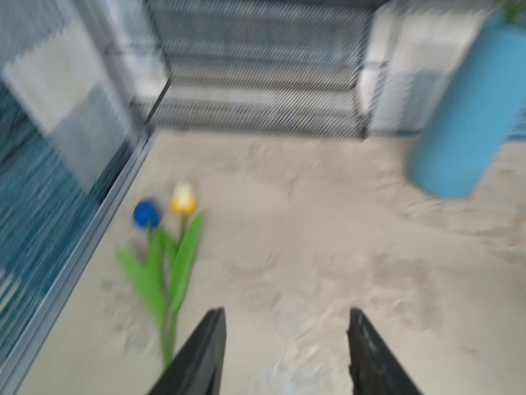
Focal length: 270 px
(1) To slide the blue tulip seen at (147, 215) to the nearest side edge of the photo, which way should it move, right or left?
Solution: Left.
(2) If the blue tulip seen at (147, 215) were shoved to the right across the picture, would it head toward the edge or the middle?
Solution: The middle.
